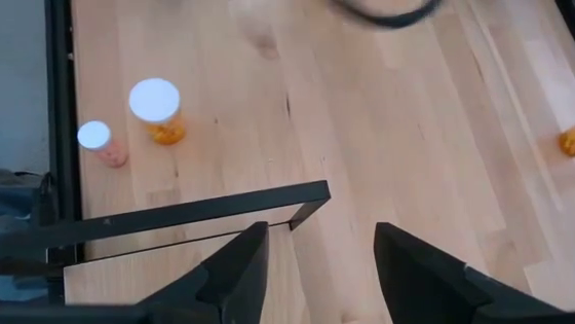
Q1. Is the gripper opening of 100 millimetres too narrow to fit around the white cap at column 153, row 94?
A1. No

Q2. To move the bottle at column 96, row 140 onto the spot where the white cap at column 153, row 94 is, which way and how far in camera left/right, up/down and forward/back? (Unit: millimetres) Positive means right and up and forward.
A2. (+45, +46, +16)

